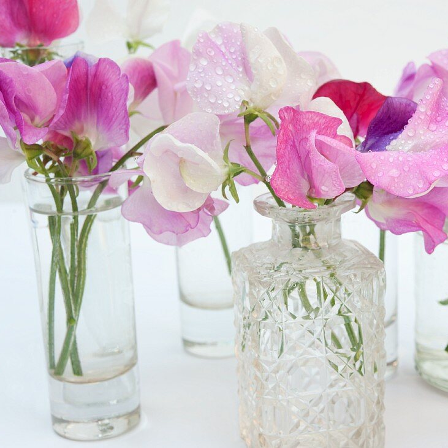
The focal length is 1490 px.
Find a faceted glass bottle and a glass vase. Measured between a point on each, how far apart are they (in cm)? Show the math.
Faceted glass bottle: pixel (309, 333), depth ≈ 58.2 cm
Glass vase: pixel (85, 304), depth ≈ 61.0 cm
Offset in the image plane ≈ 9.3 cm
Depth offset = 61.0 - 58.2 = 2.8 cm
Straight-line distance = √(offset in the image plane² + depth offset²) = √(9.3² + 2.8²) = 9.7 cm
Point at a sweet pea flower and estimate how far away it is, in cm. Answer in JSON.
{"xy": [434, 147], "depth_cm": 53.9}
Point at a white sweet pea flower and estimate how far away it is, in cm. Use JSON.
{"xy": [246, 69], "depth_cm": 55.5}
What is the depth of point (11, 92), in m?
0.551
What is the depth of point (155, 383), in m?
0.693
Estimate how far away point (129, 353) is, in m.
0.622
